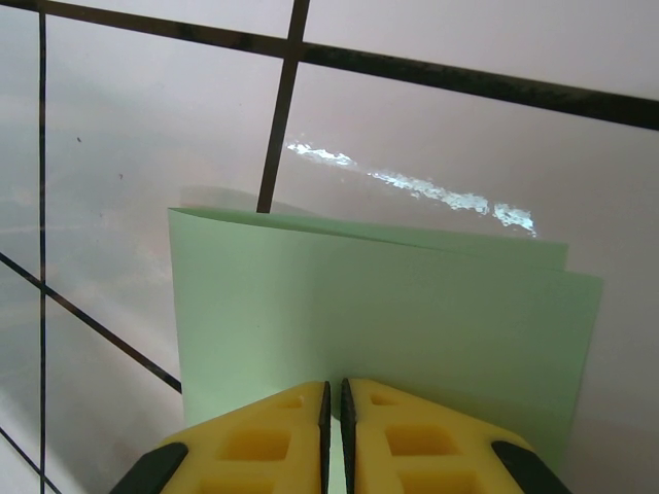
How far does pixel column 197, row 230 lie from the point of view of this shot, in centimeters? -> 11 cm
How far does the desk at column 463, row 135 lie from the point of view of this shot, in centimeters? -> 7 cm
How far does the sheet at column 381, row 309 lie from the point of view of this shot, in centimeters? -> 9 cm
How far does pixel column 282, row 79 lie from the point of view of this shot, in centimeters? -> 9 cm
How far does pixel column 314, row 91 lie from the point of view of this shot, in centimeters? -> 9 cm
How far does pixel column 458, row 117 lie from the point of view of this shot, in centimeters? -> 7 cm
